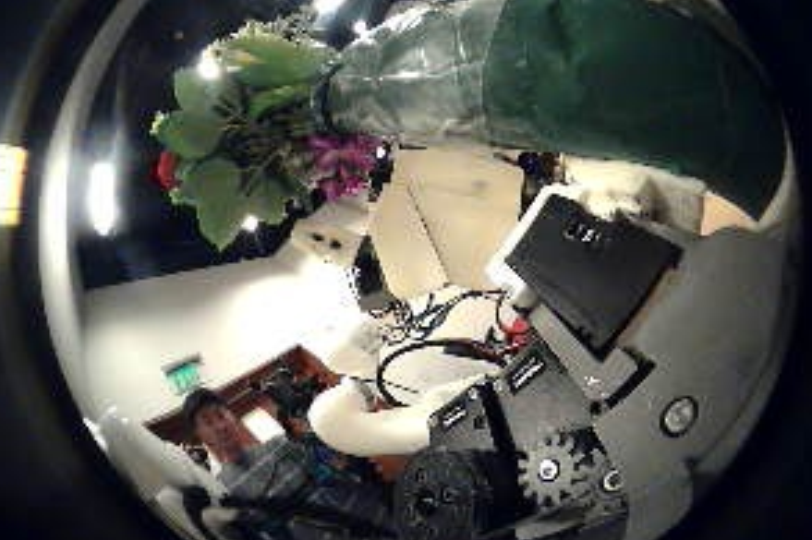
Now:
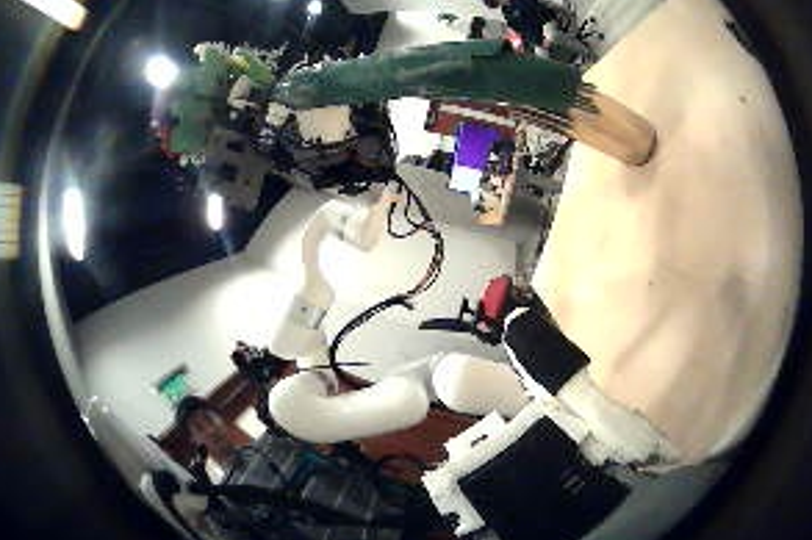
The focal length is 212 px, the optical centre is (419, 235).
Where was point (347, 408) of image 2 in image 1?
[387, 425]
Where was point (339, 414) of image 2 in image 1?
[380, 430]
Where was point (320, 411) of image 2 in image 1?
[363, 426]
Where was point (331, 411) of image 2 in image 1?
[373, 427]
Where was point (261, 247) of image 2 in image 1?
[293, 253]
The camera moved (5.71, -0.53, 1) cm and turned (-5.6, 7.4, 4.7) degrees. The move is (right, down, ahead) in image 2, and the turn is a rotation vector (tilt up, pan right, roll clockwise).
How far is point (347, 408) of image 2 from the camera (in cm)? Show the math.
Match in image 1: (387, 425)
Lens distortion: too large to triangulate
Depth by eye ≈ 27.8 cm
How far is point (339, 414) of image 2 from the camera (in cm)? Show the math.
Match in image 1: (380, 430)
Lens distortion: too large to triangulate
Depth by eye ≈ 26.6 cm
